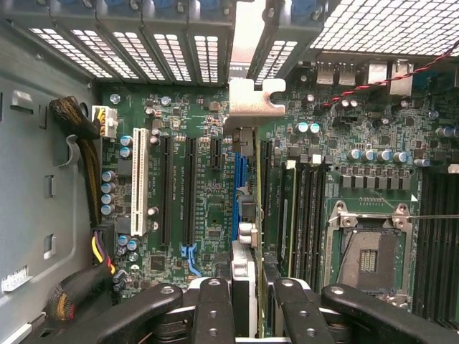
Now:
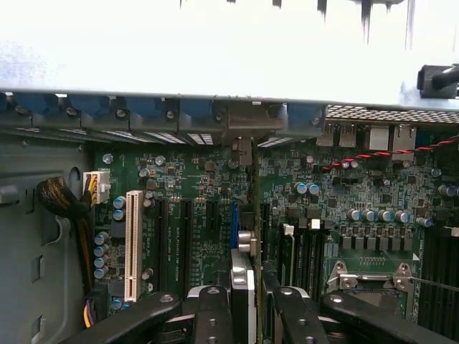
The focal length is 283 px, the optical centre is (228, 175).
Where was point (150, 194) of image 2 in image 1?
[156, 131]
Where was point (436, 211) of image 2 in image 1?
[433, 153]
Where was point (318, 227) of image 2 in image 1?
[319, 162]
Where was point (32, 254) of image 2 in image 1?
[44, 171]
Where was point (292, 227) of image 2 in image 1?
[293, 162]
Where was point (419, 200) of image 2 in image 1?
[417, 142]
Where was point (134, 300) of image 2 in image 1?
[140, 235]
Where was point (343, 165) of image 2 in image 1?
[343, 103]
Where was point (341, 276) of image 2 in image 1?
[342, 215]
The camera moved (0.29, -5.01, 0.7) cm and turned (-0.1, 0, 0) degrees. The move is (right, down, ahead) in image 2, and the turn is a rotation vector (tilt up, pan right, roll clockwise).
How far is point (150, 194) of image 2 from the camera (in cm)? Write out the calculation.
In image 1: (156, 131)
Lens distortion: small
Without the rotation = (156, 131) rotated by (0.1, 0, 0) degrees = (156, 130)
Parallax in y = 130 - 194 = -64 px
Pixels from centre = 130 - 175 = -45 px
Depth = (focal length × move down - pixels from centre × move ahead) / parallax = (283 × (-5.01) - (-45) × 0.7) / (-64) = (-1417.83 - (-31.5)) / (-64) = -1386.33 / (-64) = 21.7 cm
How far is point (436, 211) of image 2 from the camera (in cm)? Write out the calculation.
In image 1: (433, 153)
Lens distortion: small
Without the rotation = (433, 153) rotated by (0.1, 0, 0) degrees = (433, 153)
Parallax in y = 153 - 211 = -58 px
Pixels from centre = 153 - 175 = -22 px
Depth = (focal length × move down - pixels from centre × move ahead) / parallax = (283 × (-5.01) - (-22) × 0.7) / (-58) = (-1417.83 - (-15.4)) / (-58) = -1402.43 / (-58) = 24.2 cm
